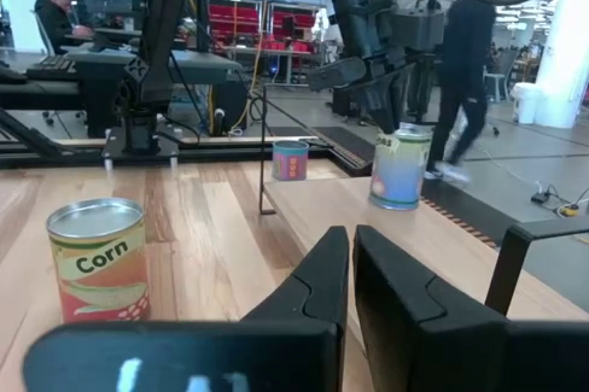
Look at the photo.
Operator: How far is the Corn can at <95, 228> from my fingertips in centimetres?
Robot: ~26.3 cm
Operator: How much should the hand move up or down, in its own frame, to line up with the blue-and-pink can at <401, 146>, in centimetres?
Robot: 7.6 cm down
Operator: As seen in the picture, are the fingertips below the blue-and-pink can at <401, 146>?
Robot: Yes
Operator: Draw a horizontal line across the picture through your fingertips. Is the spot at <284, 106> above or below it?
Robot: Above
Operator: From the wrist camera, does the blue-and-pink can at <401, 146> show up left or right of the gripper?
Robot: Right
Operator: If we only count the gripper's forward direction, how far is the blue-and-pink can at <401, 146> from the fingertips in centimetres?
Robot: ~36.7 cm
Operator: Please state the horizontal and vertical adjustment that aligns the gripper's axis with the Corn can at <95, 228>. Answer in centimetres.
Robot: 17.8 cm left, then 8.6 cm down
